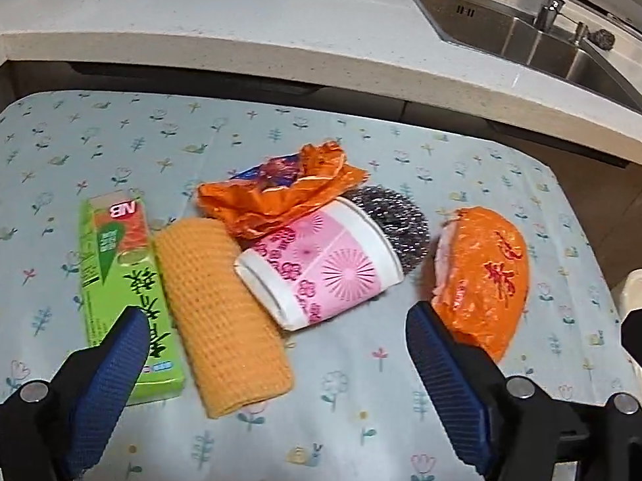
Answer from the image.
In the camera's frame, moving the long green cardboard box @ 126,291 to where the pink-and-white flowered paper cup @ 327,268 is takes 13 centimetres to the right, 1 centimetre up and 1 centimetre forward.
With the folded orange waffle-weave cloth @ 225,320 as the reference, the silver steel-wool scourer lies to the right in the picture.
In this photo, the way the silver steel-wool scourer must go, left or right, to reach the crumpled orange foil wrapper is left.
The way the folded orange waffle-weave cloth @ 225,320 must go, vertically in the frame, to land at the crumpled orange foil wrapper is up.
The answer for where the folded orange waffle-weave cloth @ 225,320 is vertically in the image relative to the silver steel-wool scourer is down.
